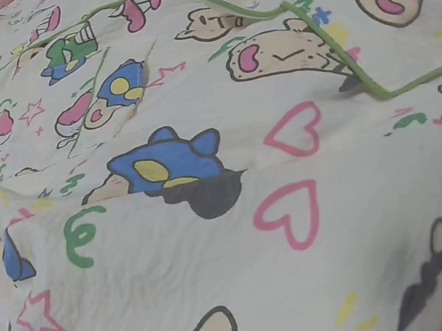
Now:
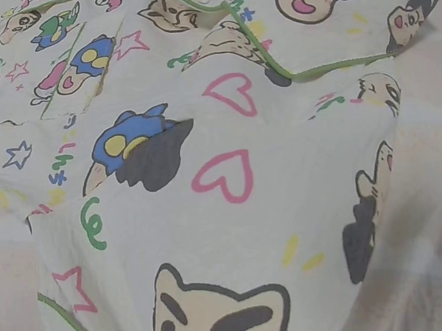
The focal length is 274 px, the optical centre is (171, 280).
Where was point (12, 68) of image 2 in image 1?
[25, 109]
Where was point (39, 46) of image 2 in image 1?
[52, 78]
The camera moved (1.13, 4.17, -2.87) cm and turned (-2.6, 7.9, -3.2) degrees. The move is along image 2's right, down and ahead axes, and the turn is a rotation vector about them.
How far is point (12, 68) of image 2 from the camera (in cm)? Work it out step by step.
Match in image 1: (25, 109)
Lens distortion: too large to triangulate
Depth ≈ 17.0 cm
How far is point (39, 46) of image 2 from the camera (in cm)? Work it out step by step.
Match in image 1: (52, 78)
Lens distortion: too large to triangulate
Depth ≈ 16.4 cm
